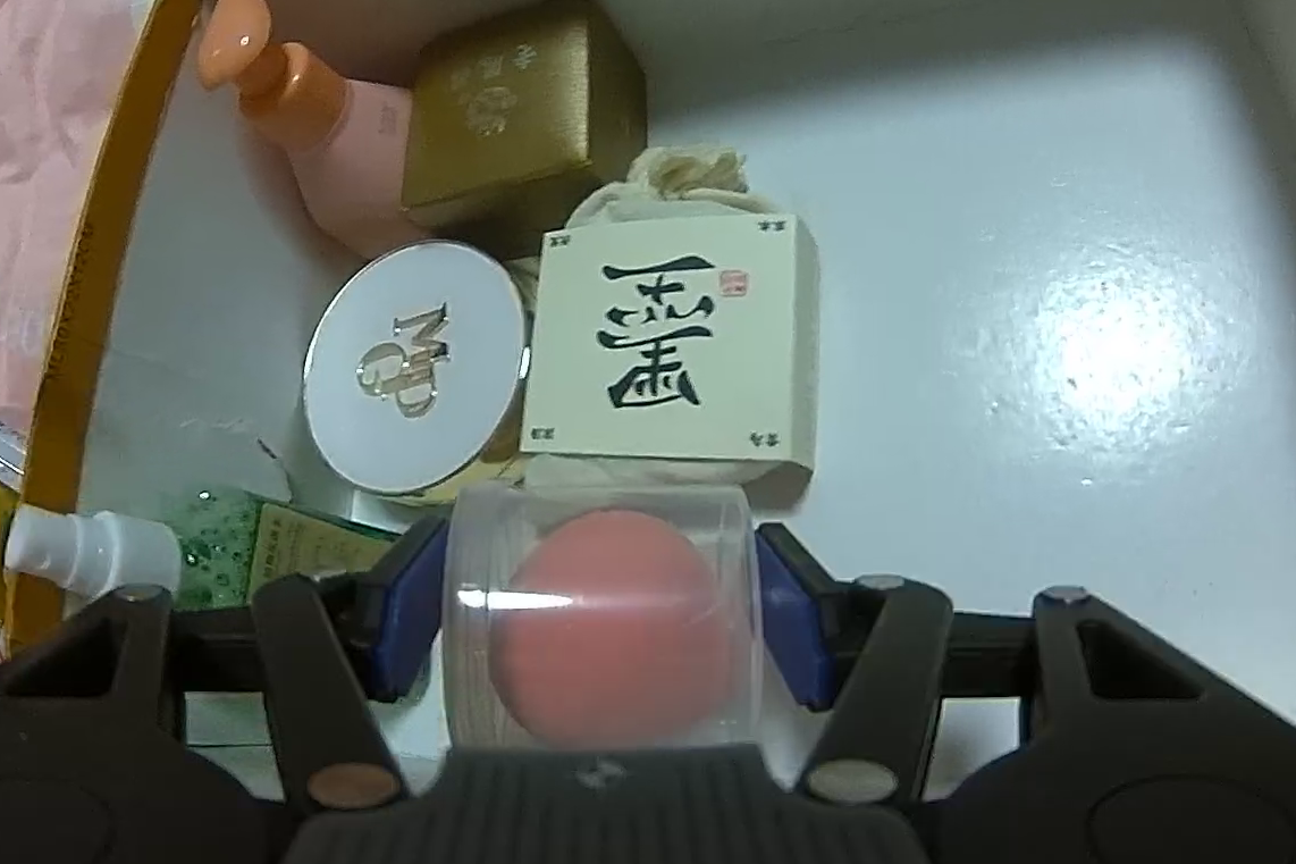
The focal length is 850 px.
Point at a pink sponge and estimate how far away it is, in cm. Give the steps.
Position in the image: (628, 662)
Endpoints: (493, 629), (731, 629)
Span in the image = 731 − 493 = 238 px
Physical span ≈ 3.5 cm
Depth = focal length × physical span ÷ span in the image = 850 × 3.5 ÷ 238 = 12.5 cm
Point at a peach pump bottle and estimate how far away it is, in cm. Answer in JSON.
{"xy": [344, 134], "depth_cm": 22.5}
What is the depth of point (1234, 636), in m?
0.14
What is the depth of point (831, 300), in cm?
20.7
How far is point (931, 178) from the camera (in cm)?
20.7
